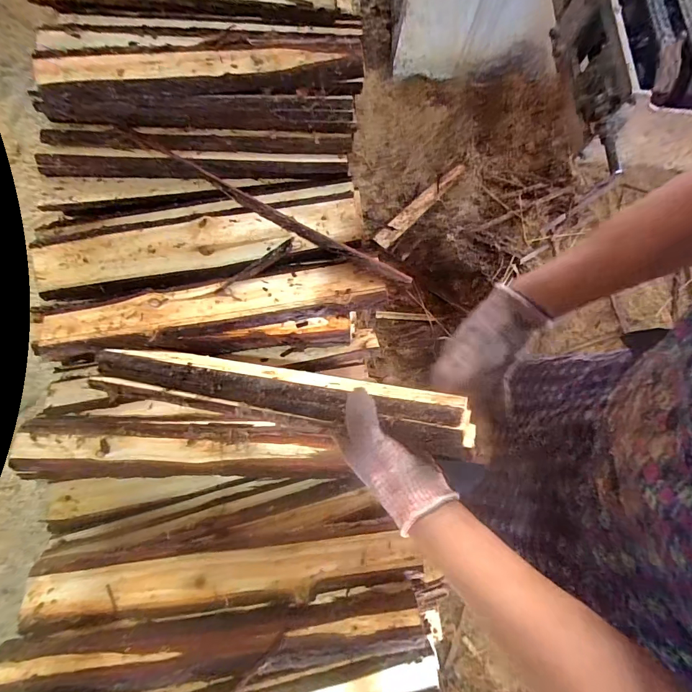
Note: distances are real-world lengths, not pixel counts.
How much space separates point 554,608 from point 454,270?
1.202 m

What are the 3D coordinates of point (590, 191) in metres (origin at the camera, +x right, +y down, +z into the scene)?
(0.977, -0.617, 1.598)

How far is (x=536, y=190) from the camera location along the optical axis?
156.3cm

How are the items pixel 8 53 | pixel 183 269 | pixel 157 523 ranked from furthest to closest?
pixel 8 53, pixel 183 269, pixel 157 523

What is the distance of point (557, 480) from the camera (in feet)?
1.509

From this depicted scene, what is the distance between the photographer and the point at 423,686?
1.596 ft

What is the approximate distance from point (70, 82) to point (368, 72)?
4.469ft

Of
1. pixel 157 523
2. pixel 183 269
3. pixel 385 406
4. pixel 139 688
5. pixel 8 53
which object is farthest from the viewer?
pixel 8 53

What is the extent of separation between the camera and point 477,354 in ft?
1.354

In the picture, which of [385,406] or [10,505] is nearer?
[385,406]

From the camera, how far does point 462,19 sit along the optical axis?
58.39 inches

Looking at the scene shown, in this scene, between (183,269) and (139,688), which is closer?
(139,688)

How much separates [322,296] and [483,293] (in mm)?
939

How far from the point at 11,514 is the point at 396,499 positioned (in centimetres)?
117.5

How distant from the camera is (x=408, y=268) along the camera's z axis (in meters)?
1.398

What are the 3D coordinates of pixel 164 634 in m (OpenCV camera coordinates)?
(-0.211, 0.337, 0.467)

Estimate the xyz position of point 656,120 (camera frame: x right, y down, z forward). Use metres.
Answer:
(0.489, -0.356, 0.630)

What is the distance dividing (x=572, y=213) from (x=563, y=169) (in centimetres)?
20.1

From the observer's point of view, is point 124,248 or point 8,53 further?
point 8,53

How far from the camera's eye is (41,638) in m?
0.470

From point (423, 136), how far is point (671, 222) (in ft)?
4.578

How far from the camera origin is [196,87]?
590 millimetres

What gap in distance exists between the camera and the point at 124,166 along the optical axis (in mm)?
611
